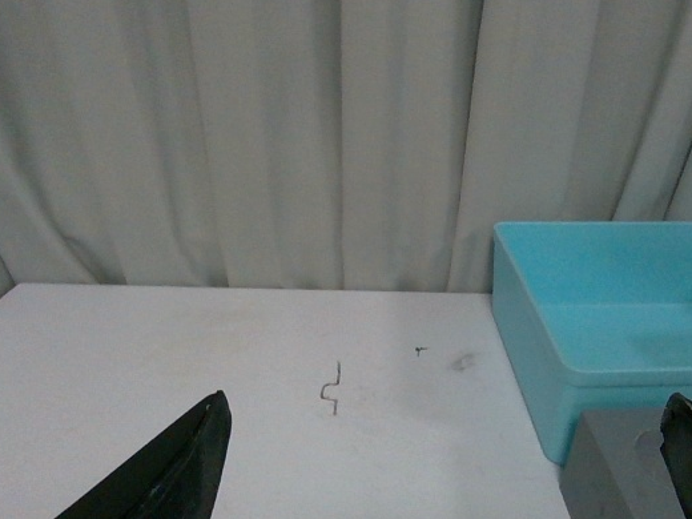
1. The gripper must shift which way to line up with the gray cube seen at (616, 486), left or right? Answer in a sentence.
Relative to the end effector, the gray cube seen at (616, 486) falls on the right.
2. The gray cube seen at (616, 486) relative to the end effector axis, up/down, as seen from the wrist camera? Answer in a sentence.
In the end effector frame, the vertical misalignment between the approach axis and the gray cube seen at (616, 486) is 17.6 cm down.
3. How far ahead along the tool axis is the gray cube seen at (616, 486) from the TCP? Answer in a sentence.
The along-axis distance from the fingertips to the gray cube seen at (616, 486) works out to 12.4 cm.
